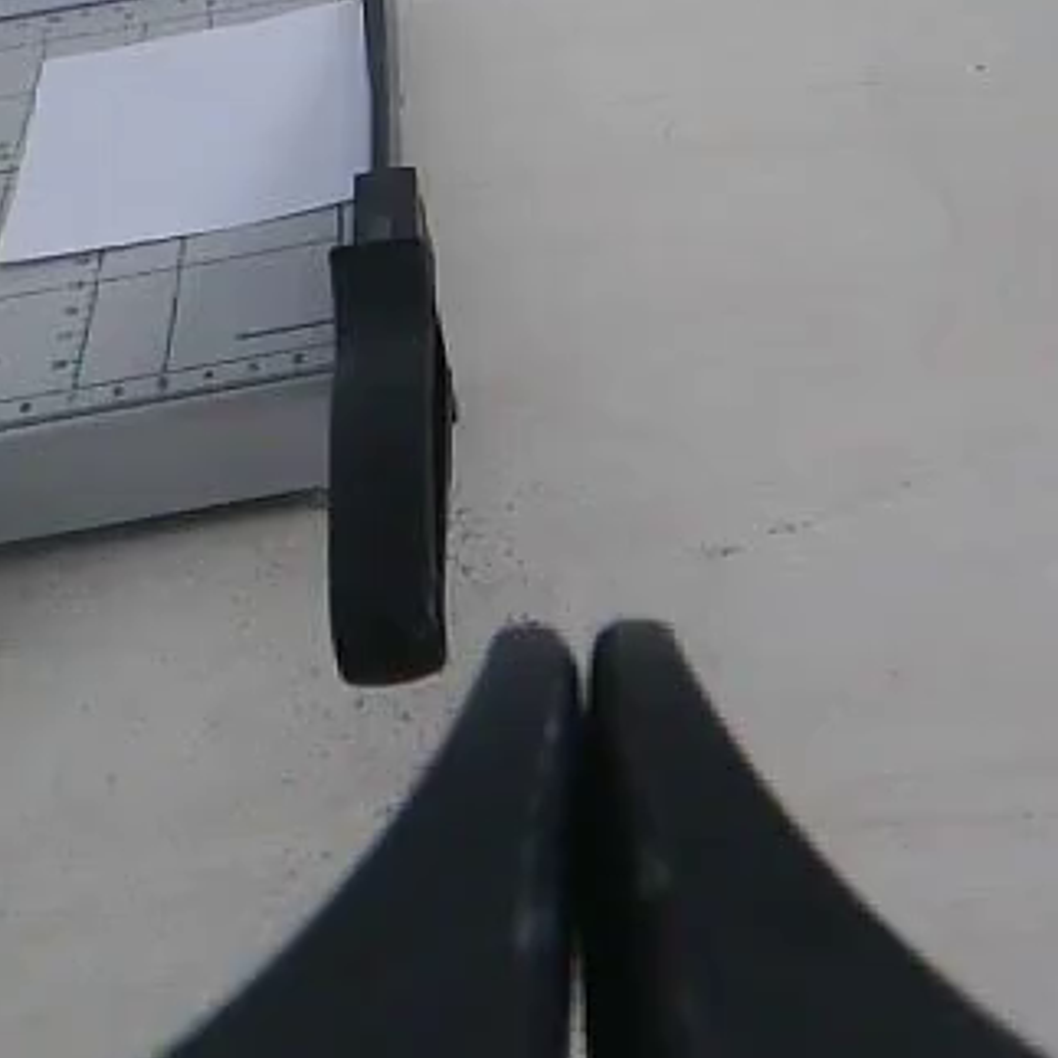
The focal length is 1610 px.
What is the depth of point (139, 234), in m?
0.41
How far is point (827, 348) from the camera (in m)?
0.39
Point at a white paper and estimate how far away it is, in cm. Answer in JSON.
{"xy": [221, 129], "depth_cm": 44.1}
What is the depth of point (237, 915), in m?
0.30
